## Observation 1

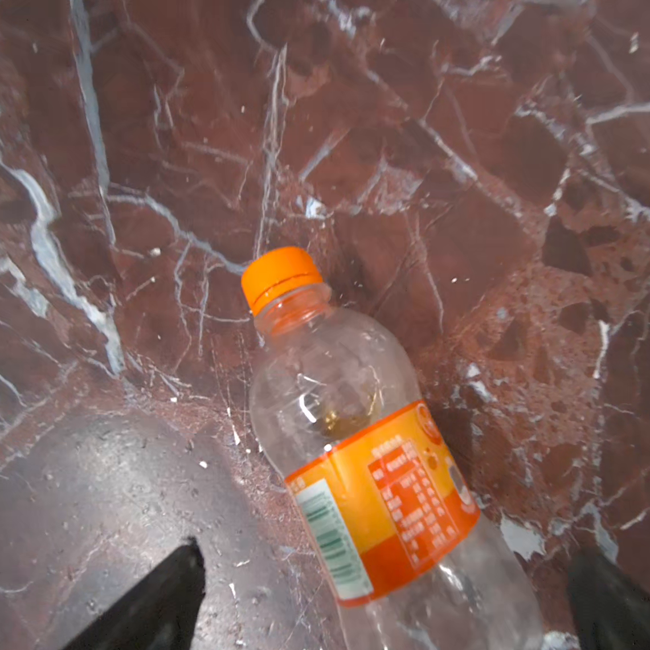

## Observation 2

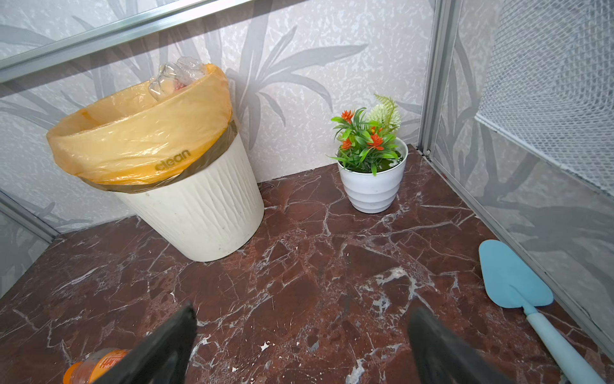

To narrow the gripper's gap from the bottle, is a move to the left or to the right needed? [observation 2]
left
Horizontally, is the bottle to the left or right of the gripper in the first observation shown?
right
